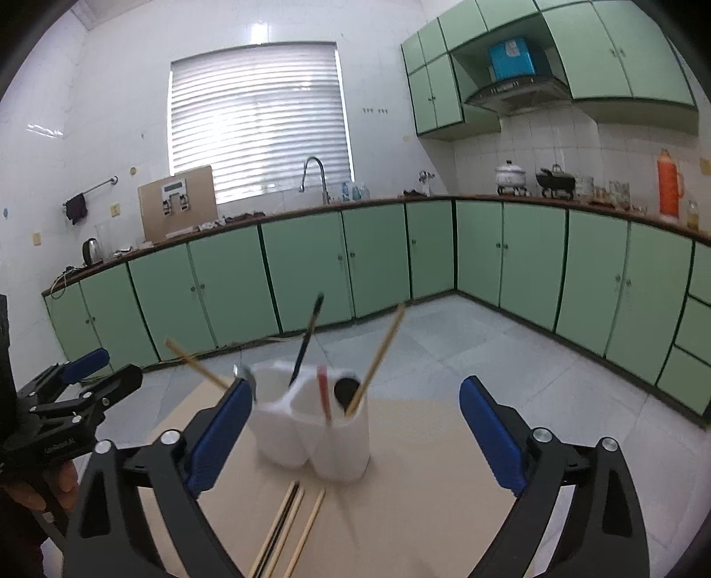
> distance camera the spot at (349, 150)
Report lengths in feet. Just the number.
6.5
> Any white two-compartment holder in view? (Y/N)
Y
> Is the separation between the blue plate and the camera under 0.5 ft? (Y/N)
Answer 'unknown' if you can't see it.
unknown
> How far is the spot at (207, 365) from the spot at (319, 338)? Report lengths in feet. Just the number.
2.4
